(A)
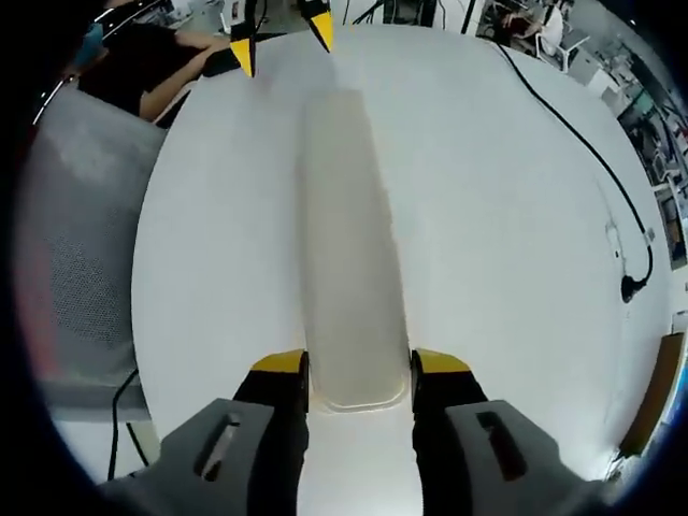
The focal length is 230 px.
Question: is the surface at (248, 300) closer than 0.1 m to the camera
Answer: no

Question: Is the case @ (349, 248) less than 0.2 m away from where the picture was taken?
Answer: yes

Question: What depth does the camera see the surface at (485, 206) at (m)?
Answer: 0.161 m

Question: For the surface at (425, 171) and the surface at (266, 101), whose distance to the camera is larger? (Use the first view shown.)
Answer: the surface at (266, 101)

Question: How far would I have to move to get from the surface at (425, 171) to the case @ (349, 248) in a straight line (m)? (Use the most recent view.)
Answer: 0.097 m

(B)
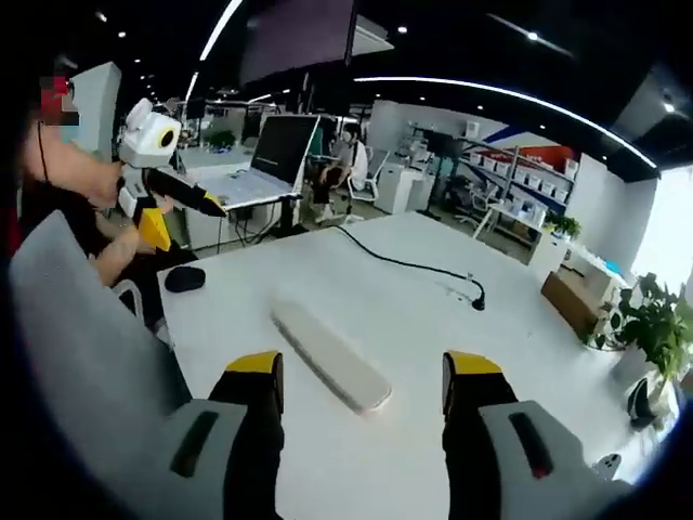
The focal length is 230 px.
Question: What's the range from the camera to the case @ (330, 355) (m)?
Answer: 0.341 m

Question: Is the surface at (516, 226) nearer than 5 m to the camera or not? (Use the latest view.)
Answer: yes

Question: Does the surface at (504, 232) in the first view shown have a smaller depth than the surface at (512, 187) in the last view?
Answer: yes

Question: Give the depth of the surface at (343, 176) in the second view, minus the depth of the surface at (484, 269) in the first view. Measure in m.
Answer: 2.304 m

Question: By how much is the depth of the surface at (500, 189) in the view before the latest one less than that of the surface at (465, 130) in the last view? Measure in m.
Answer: 4.145 m

